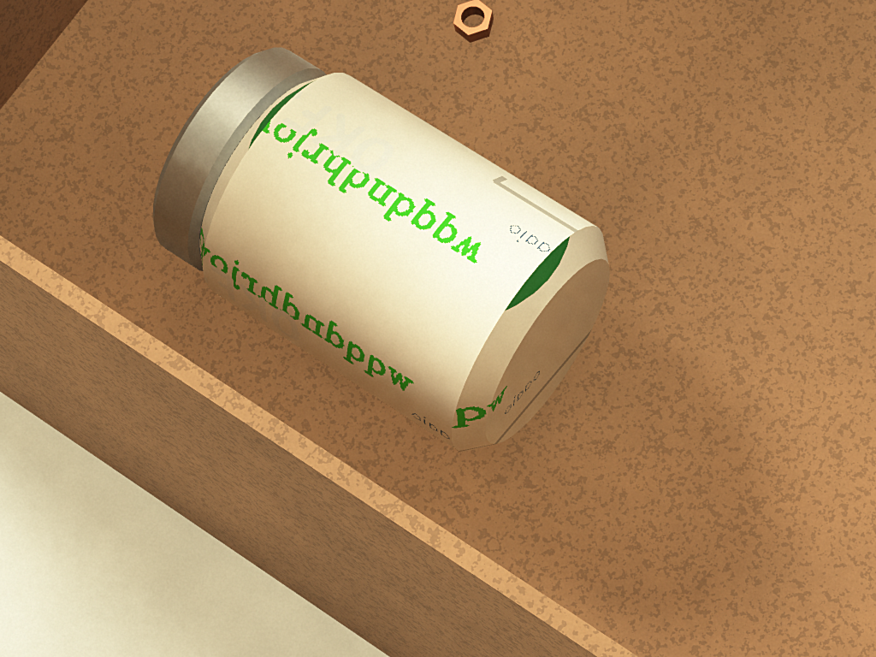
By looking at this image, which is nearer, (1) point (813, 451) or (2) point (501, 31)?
(1) point (813, 451)

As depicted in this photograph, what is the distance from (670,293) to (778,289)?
1.12 inches

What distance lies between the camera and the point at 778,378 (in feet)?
2.470

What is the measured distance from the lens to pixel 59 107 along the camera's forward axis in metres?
0.804

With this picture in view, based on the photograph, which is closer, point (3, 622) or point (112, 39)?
point (3, 622)

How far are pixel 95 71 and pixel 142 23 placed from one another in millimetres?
19

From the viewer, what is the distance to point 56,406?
2.414 feet

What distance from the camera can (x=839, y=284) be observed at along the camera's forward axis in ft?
2.494

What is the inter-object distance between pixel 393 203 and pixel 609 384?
8.6cm

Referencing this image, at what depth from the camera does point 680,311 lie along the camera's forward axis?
762 mm

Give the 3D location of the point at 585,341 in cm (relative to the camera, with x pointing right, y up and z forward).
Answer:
(3.9, -0.3, 76.2)

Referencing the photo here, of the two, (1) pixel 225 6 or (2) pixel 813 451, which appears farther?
(1) pixel 225 6

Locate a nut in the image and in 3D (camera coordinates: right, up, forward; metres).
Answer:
(472, 10), at (0.009, 0.087, 0.797)

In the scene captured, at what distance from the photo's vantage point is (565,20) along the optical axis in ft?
2.612

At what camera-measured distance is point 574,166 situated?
78.0 centimetres

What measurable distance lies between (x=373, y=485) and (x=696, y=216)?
218mm

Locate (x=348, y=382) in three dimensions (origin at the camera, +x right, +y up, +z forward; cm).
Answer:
(-2.4, -1.4, 76.6)

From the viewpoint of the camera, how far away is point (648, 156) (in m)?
0.779
